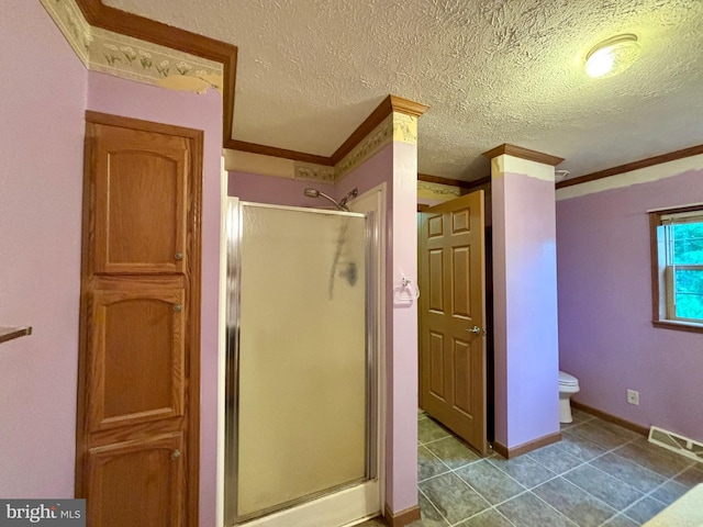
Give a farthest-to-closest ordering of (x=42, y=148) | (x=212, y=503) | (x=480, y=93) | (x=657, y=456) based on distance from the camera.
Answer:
(x=657, y=456)
(x=480, y=93)
(x=212, y=503)
(x=42, y=148)

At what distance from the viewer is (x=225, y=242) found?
4.45 feet

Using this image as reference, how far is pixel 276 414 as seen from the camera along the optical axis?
1.49 metres

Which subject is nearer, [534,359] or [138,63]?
[138,63]

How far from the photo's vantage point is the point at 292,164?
241cm

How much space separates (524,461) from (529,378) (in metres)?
0.58

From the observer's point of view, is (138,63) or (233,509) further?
(233,509)

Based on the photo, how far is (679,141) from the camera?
2.07 m

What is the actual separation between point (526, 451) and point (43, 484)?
2720mm

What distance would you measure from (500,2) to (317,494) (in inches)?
92.9

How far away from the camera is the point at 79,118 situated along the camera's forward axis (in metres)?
1.04

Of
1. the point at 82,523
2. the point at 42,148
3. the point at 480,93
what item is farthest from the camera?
the point at 480,93

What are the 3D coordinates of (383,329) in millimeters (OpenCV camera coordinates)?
(193, 395, 1701)

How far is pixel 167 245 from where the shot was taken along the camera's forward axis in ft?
3.85

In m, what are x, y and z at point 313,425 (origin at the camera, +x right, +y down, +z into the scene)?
(-0.21, 0.89, 1.57)

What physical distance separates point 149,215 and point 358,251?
1033mm

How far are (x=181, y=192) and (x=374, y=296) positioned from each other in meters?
1.13

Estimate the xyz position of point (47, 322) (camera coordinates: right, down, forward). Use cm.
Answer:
(-95, 18, 89)

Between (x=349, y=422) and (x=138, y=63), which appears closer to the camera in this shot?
(x=138, y=63)

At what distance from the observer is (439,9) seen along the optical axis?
3.41 ft

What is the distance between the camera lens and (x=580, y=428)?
2.50 meters

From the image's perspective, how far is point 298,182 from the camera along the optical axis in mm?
2479

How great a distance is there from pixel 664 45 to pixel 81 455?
9.23 feet
